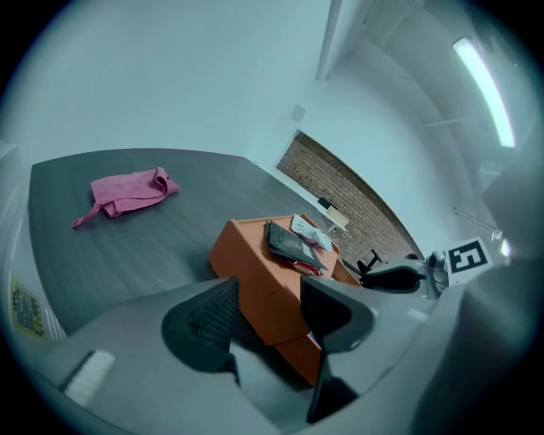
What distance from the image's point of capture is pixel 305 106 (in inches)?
52.45

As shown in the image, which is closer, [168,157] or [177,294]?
[177,294]

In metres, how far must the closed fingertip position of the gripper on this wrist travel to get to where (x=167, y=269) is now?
0.127

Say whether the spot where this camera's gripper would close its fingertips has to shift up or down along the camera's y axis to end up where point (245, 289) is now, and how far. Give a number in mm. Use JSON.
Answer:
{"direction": "down", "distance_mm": 25}

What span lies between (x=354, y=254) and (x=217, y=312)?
8.718 feet

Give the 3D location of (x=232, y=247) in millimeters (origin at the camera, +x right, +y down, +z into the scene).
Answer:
(-39, 35, 133)

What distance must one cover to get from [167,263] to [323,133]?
192.1 centimetres

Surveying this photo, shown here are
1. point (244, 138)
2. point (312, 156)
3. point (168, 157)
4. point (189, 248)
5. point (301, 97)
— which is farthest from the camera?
point (312, 156)

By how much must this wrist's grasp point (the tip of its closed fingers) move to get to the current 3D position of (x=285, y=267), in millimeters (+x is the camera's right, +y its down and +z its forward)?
(11, 6, 31)

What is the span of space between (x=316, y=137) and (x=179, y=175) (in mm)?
1728

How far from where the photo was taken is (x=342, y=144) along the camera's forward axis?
1.443 meters

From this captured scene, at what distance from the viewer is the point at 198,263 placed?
153 millimetres

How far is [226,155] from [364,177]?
1.779 m

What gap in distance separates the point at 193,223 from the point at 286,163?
1790mm

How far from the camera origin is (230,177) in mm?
474

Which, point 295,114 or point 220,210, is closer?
point 220,210

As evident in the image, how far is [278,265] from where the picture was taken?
0.136 meters

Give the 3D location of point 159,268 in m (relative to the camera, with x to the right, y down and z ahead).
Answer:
(-0.126, 0.061, 0.116)

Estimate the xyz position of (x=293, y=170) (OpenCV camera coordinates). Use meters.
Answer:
(0.361, -0.652, 1.791)

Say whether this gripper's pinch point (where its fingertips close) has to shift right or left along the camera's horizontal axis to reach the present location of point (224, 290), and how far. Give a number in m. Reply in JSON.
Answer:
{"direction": "left", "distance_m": 0.035}

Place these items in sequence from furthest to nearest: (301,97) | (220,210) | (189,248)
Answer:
(301,97), (220,210), (189,248)

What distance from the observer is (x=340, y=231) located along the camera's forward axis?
1.980 metres

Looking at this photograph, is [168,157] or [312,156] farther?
[312,156]

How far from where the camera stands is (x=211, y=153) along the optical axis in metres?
0.592

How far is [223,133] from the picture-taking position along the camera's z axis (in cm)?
59.8

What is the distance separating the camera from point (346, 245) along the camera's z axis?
2046mm

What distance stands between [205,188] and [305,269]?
30.0 centimetres
